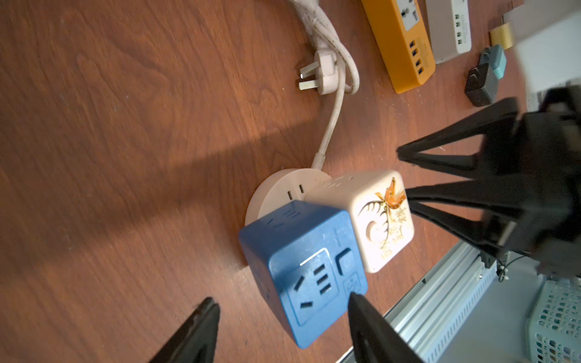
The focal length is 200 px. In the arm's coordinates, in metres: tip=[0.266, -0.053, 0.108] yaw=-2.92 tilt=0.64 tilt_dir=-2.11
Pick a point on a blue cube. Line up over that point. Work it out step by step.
Blue cube: at (302, 270)
Spot straight below the gripper: (278, 288)
Offset right in the image: about 0.014 m
Offset up in the image: about 0.007 m
Image right, in the arm's axes = (cos(yaw), sin(yaw)) = (cos(-2.92), sin(-2.92)) = (-0.976, -0.220)
Image up, in the arm's axes = (-sin(yaw), cos(yaw)) = (0.220, -0.976)
Move = offset right * image right + offset up * image up = 0.014 * (-0.976, -0.220) + 0.007 * (0.220, -0.976) = (-0.012, -0.010) m
New position = tip + move = (0.266, -0.053) + (-0.012, -0.010) = (0.254, -0.063) m
Distance to move = sqrt((-0.012)^2 + (-0.010)^2) = 0.016 m
Lined up already (within 0.02 m)? 0.016 < 0.02, so yes
